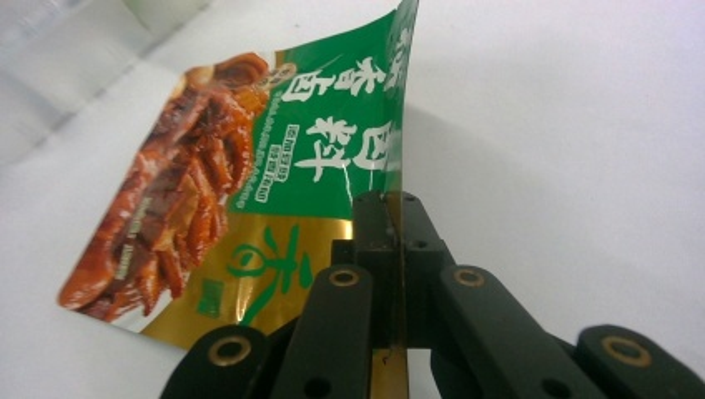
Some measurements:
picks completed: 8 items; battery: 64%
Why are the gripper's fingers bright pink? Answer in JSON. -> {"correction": "The gripper's fingers are black, not bright pink."}
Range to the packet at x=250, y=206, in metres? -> Around 0.178 m.
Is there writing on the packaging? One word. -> Yes
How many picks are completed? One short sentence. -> 8 items have been picked.
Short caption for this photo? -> Black gripper holding a food packet
